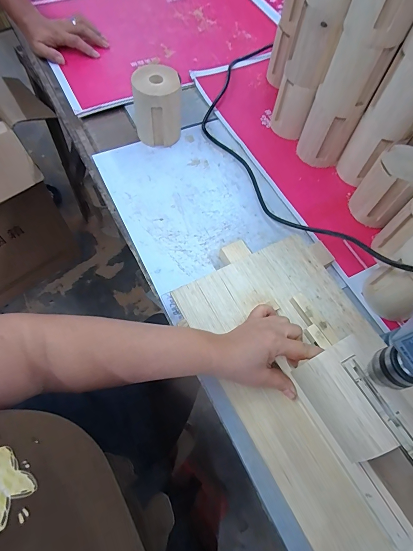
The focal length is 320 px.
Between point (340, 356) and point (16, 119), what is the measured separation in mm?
885

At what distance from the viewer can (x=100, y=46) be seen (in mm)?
720

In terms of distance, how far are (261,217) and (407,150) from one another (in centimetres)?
22.9

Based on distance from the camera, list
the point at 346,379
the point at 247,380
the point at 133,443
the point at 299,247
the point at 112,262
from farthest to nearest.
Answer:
the point at 112,262, the point at 299,247, the point at 133,443, the point at 247,380, the point at 346,379

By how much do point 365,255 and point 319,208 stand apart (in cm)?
11.4

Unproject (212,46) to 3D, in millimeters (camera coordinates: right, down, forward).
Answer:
(13, -527, 755)

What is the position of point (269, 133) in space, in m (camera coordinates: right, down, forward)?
(0.124, -0.280, 0.645)

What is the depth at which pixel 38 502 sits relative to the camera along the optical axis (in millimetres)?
167

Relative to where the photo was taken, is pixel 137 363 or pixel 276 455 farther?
pixel 276 455

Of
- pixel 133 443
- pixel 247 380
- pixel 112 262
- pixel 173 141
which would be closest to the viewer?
pixel 247 380

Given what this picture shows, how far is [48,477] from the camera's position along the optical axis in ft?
0.602

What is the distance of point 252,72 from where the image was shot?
710mm

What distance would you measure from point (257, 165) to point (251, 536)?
96.9cm

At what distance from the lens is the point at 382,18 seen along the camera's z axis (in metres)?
0.399

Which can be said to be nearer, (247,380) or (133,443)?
(247,380)

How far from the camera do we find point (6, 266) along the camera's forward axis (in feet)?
3.389

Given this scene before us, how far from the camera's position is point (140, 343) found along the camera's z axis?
1.030 ft

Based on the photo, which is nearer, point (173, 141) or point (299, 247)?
point (299, 247)

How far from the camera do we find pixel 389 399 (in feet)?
0.973

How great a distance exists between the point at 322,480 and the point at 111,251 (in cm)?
109.0

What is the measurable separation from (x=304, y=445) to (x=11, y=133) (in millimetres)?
877

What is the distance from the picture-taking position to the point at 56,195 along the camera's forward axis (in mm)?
1333

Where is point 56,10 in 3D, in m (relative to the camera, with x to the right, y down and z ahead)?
(-0.379, -0.668, 0.823)
